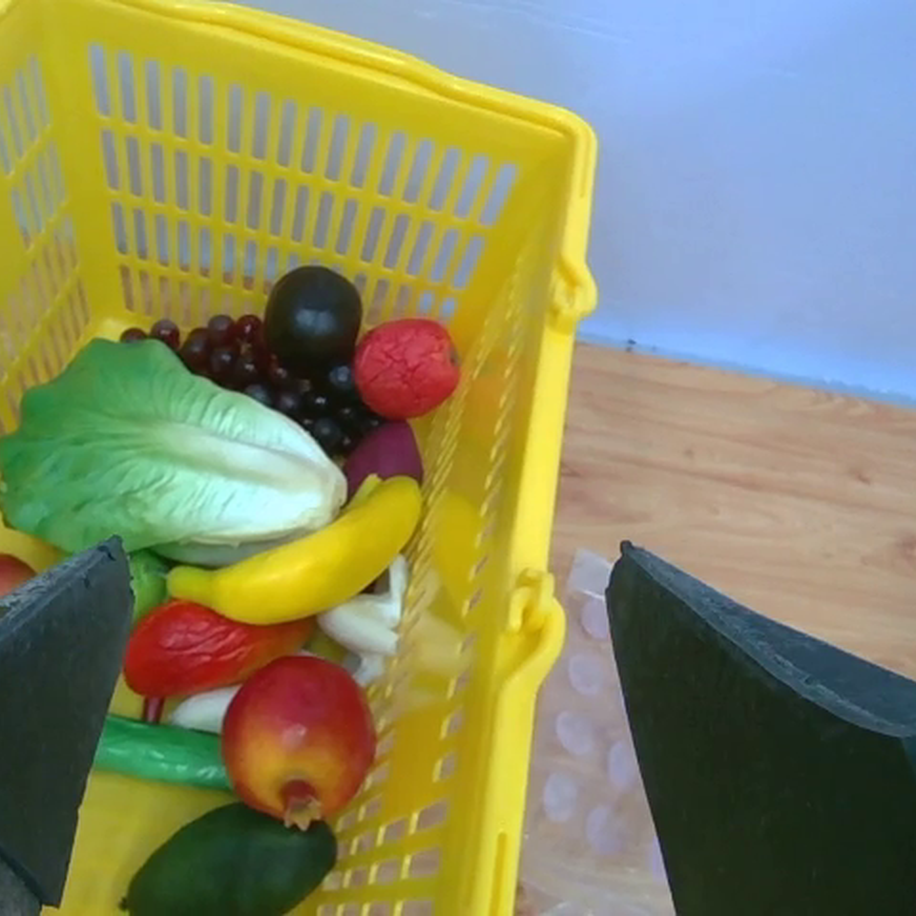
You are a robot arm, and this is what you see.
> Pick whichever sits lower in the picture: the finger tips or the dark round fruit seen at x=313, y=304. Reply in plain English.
In the picture, the finger tips appear lower than the dark round fruit seen at x=313, y=304.
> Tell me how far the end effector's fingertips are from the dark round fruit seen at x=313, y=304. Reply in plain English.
Estimated at 37.9cm.
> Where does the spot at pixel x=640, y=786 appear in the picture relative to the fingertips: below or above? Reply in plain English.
The spot at pixel x=640, y=786 appears below the fingertips in the picture.
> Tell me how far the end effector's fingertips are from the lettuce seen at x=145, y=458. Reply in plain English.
Estimated at 28.4cm.
